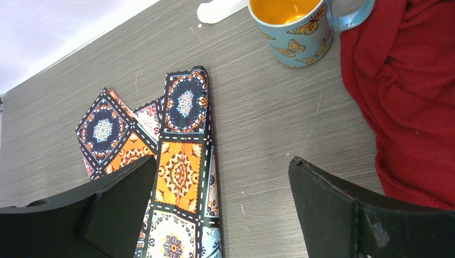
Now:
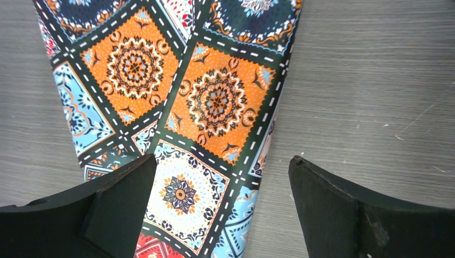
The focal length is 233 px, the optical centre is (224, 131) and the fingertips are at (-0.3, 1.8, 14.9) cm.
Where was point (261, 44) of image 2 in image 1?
[190, 131]
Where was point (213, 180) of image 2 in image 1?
[187, 228]
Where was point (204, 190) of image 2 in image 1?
[185, 239]
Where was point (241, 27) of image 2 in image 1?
[183, 124]
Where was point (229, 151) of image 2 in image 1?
[191, 204]
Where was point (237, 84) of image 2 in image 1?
[186, 158]
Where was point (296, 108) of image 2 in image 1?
[229, 162]
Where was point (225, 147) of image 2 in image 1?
[188, 202]
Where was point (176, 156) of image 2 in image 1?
[166, 219]
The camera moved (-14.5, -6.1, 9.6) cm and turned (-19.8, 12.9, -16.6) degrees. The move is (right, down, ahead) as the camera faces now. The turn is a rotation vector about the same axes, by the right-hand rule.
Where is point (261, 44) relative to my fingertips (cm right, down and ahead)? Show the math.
Match in image 1: (190, 131)
Lens distortion: small
With the camera's turn undone = (190, 131) rotated by (19.8, -12.9, 16.6) degrees = (144, 25)
Disparity in x = 144 - 261 = -117 px
Pixels from centre = 144 - 224 = -80 px
Depth = (focal length · move right - pixels from centre · move ahead) / disparity = (233 · (-14.5) - (-80) · 9.6) / (-117) = (-3378.5 - (-768)) / (-117) = -2610.5 / (-117) = 22.3 cm
Right of the camera = (x - centre x) · depth / focal length = (261 - 224) · 22.3 / 233 = 3.5 cm
Down from the camera = (y - centre y) · depth / focal length = (44 - 131) · 22.3 / 233 = -8.3 cm
From the fingertips = (right, down, depth) - fingertips = (3.5, -8.3, 22.3) - (-0.3, 1.8, 14.9) = (3.8, -10.1, 7.4) cm
Between the fingers? no
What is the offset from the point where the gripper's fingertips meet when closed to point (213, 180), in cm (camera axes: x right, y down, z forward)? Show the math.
Match in image 1: (187, 228)
Lens distortion: small
With the camera's turn undone = (187, 228) rotated by (19.8, -12.9, 16.6) degrees = (120, 125)
Disparity in x = 120 - 213 = -93 px
Pixels from centre = 120 - 224 = -104 px
Depth = (focal length · move right - pixels from centre · move ahead) / disparity = (233 · (-14.5) - (-104) · 9.6) / (-93) = (-3378.5 - (-998.4)) / (-93) = -2380.1 / (-93) = 25.6 cm
Right of the camera = (x - centre x) · depth / focal length = (213 - 224) · 25.6 / 233 = -1.2 cm
Down from the camera = (y - centre y) · depth / focal length = (180 - 131) · 25.6 / 233 = 5.4 cm
From the fingertips = (right, down, depth) - fingertips = (-1.2, 5.4, 25.6) - (-0.3, 1.8, 14.9) = (-0.9, 3.6, 10.7) cm
Between the fingers? no
